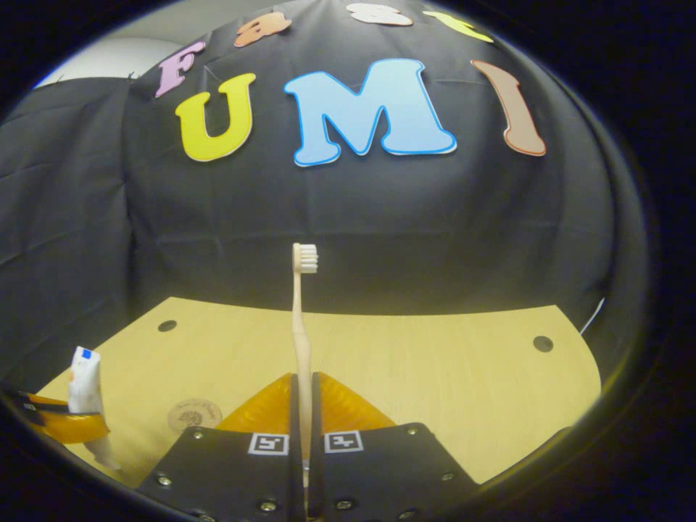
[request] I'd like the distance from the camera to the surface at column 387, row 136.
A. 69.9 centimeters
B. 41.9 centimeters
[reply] B
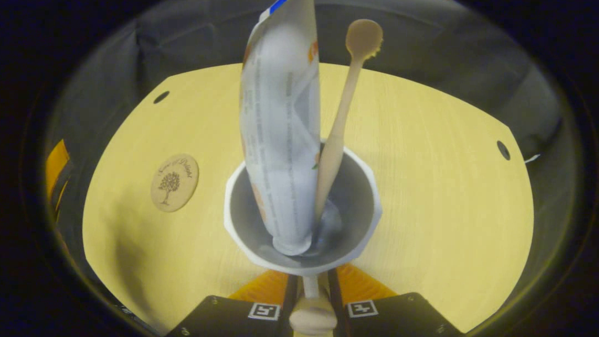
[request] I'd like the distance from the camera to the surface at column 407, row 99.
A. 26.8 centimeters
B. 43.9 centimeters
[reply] A
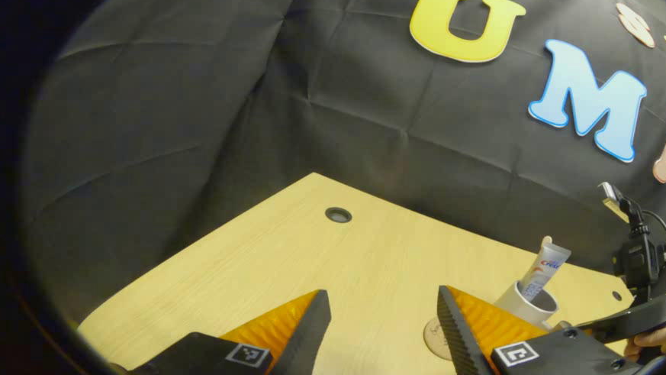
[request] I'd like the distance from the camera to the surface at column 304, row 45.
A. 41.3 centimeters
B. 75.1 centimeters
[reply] B
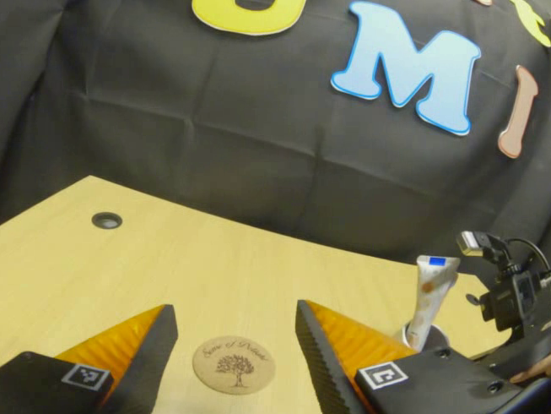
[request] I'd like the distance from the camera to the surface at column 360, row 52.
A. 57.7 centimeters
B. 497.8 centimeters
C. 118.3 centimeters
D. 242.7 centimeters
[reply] A
